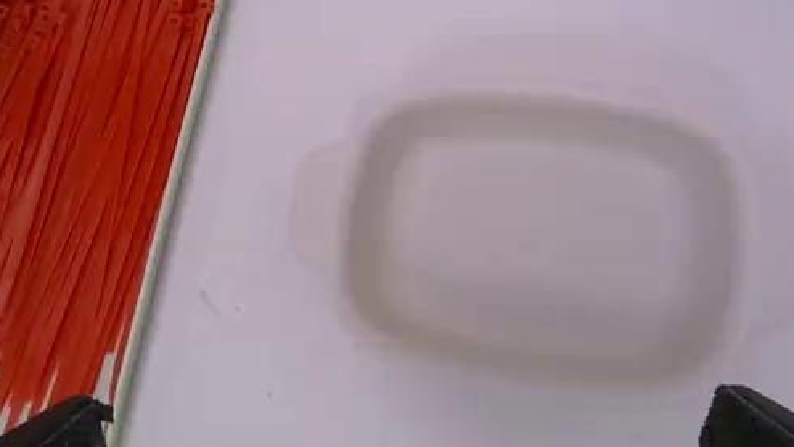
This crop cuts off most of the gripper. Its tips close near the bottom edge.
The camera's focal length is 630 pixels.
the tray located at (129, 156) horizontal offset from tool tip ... Left: 16.2 cm
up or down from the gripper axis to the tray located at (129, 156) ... Down
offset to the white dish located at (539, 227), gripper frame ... Right: 6.9 cm, down: 8.7 cm, forward: 22.1 cm
